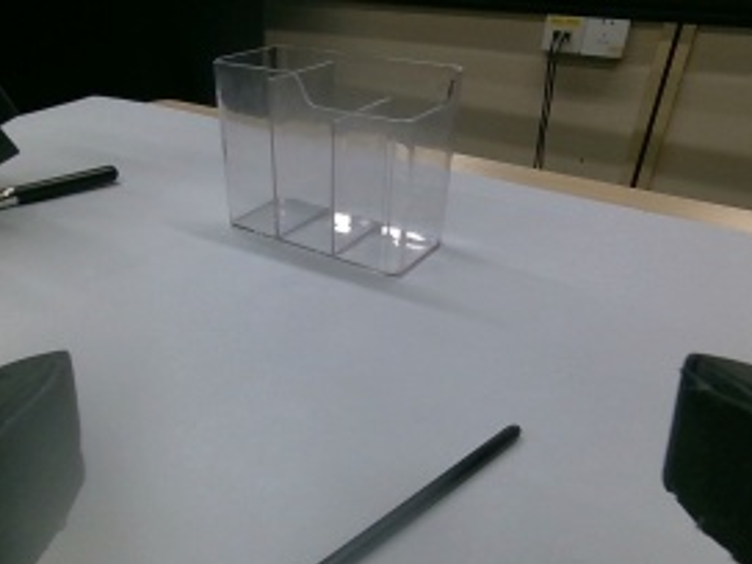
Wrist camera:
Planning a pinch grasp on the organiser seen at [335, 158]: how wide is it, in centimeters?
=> About 13.4 centimeters
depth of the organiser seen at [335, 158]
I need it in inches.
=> About 12.3 inches
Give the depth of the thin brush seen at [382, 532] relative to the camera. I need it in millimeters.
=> About 191 millimeters
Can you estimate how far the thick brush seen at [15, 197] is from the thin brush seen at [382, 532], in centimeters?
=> About 35.7 centimeters
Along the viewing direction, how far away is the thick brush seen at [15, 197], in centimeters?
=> About 41.5 centimeters
